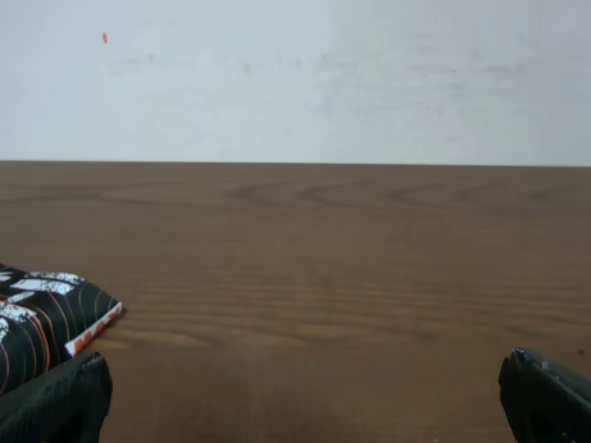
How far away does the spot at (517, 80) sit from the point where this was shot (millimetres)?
~560 mm
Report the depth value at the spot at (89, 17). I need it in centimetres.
~50.7 cm
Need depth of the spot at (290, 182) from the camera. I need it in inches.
~21.9 in
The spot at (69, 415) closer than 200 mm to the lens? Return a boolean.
true
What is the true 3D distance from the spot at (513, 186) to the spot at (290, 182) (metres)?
~0.309 m
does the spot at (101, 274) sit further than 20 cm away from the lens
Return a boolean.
true
